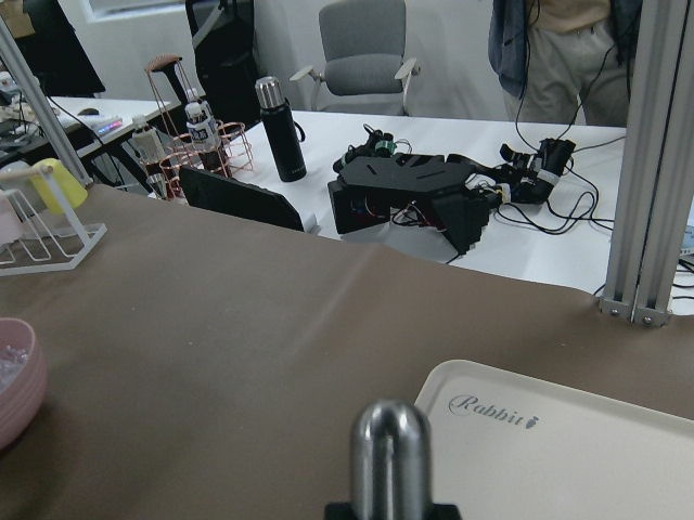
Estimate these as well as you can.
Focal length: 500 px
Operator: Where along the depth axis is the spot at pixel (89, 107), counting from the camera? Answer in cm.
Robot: ~220 cm
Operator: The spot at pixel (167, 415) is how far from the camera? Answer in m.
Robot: ~0.59 m
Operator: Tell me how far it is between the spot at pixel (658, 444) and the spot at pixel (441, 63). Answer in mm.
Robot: ~2432 mm
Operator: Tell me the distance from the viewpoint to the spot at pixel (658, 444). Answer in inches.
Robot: ~18 in
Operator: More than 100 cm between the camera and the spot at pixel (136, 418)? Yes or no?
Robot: No
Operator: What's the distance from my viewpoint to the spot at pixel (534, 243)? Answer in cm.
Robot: ~88 cm
